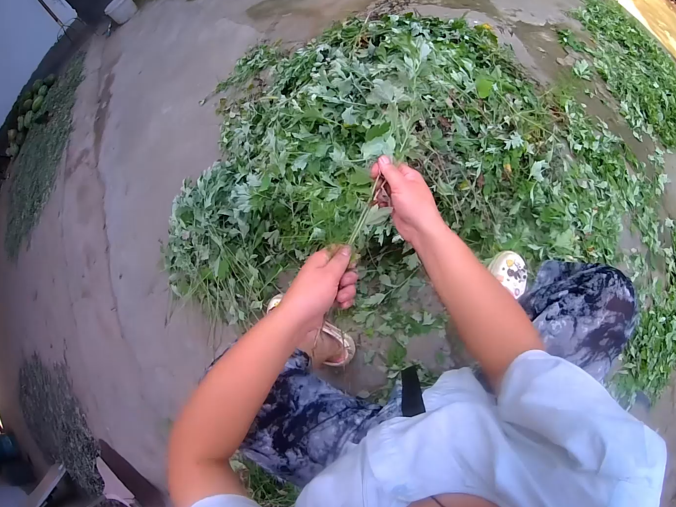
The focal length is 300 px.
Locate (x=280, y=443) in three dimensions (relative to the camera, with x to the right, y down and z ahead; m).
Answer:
(-0.078, 0.255, 0.341)

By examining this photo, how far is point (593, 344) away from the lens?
0.264 meters

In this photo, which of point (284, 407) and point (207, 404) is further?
point (284, 407)

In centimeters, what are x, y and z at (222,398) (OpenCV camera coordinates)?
(-11.4, 14.1, 25.3)

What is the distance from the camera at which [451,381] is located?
1.340ft

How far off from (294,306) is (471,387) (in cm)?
27.9

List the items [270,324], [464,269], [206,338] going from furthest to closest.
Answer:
1. [206,338]
2. [464,269]
3. [270,324]

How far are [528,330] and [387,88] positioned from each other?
37.2 centimetres

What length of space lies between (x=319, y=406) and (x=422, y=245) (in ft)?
0.895

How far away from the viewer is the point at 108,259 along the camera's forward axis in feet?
3.323

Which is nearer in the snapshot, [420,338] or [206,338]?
[420,338]

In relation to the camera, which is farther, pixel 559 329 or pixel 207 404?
pixel 559 329

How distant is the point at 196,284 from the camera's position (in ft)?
2.615

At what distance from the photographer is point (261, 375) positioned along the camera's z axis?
0.944ft

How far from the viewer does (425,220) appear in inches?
13.45

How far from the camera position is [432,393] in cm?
39.1

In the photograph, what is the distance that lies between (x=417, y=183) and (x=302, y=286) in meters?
0.182

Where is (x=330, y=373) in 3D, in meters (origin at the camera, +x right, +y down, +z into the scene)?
(-0.022, 0.326, 0.777)

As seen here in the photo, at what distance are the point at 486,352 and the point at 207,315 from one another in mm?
801

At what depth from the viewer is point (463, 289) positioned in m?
0.324

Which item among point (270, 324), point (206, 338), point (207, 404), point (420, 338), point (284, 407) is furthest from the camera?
point (206, 338)

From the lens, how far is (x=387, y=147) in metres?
0.376

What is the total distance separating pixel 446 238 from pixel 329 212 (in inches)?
12.85
